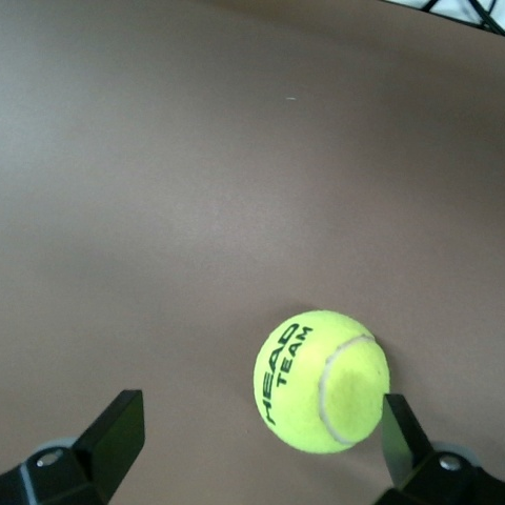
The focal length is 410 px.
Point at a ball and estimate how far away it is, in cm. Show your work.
Pixel: (323, 381)
Edges: (321, 310), (321, 452)
Apparent span = 452 − 310 = 142 px
True span ≈ 6.8 cm
Distance = focal length × true span / apparent span = 410 × 6.8 / 142 = 19.6 cm
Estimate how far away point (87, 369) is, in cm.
26.1
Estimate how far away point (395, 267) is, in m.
0.23
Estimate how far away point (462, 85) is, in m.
0.24
